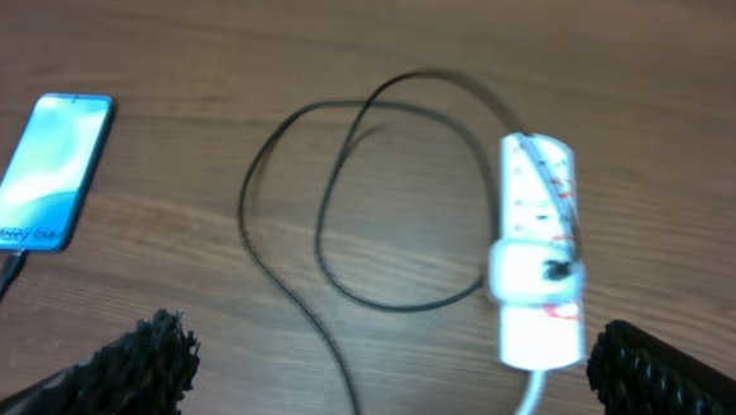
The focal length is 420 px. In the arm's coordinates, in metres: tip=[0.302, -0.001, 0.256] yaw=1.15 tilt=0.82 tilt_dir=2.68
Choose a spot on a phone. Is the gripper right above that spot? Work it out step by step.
Phone: at (50, 171)
Going straight down, the gripper lands at: (386, 351)
Error right in the picture ≈ -0.322 m
Error up in the picture ≈ 0.154 m
Picture right, in the arm's axes = (cos(yaw), sin(yaw)) = (cos(1.15), sin(1.15)) = (0.408, 0.913)
Picture up, in the arm's axes = (-sin(yaw), cos(yaw)) = (-0.913, 0.408)
Move = error right * picture right + error up * picture up = -0.322 * (0.408, 0.913) + 0.154 * (-0.913, 0.408) = (-0.272, -0.231) m
Target = tip + move = (0.302, -0.001) + (-0.272, -0.231) = (0.030, -0.232) m
Distance to move = sqrt((-0.272)^2 + (-0.231)^2) = 0.357 m
Lined up (within 0.02 m)? 0.357 >= 0.02, so no
